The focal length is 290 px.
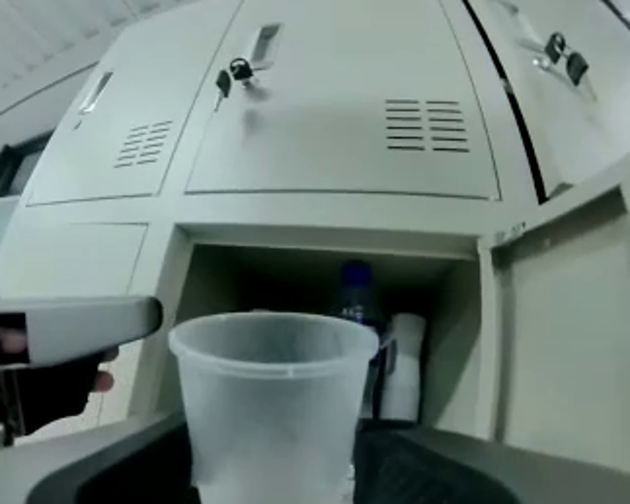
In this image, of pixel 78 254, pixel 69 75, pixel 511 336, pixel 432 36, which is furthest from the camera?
pixel 69 75

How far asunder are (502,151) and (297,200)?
0.171 metres

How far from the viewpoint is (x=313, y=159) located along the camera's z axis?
24.0cm

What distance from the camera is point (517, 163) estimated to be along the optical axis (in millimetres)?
215

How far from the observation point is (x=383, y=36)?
0.295 meters

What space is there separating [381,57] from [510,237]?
224 millimetres

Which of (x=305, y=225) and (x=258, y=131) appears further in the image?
(x=258, y=131)

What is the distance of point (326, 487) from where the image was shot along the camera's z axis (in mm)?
74

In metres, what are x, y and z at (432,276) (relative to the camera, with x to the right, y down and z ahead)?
(0.145, 0.029, 0.359)

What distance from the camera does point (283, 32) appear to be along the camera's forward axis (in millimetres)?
325

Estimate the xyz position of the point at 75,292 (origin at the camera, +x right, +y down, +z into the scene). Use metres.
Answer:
(-0.229, 0.036, 0.225)

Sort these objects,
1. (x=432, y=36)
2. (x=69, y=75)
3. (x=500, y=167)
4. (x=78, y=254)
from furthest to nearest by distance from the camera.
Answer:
(x=69, y=75)
(x=432, y=36)
(x=78, y=254)
(x=500, y=167)

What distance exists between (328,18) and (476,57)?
18.3 cm

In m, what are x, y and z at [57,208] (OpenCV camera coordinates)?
(-0.307, -0.060, 0.276)

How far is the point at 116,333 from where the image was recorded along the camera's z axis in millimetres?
128

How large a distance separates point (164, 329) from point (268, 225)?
12.2cm

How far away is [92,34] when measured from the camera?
4.361 ft

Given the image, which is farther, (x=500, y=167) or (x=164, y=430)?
(x=500, y=167)

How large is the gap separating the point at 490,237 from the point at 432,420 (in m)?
0.242

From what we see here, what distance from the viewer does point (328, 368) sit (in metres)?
0.067

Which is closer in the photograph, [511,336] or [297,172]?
[511,336]

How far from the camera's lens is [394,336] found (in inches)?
15.60

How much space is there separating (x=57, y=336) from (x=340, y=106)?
0.273m
